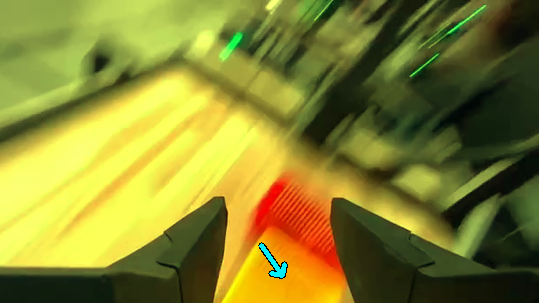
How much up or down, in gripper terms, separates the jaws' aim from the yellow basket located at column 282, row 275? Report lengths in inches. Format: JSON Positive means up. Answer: {"up_in": -8.1}
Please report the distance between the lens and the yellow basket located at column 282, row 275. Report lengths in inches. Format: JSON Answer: {"estimate_in": 14.5}
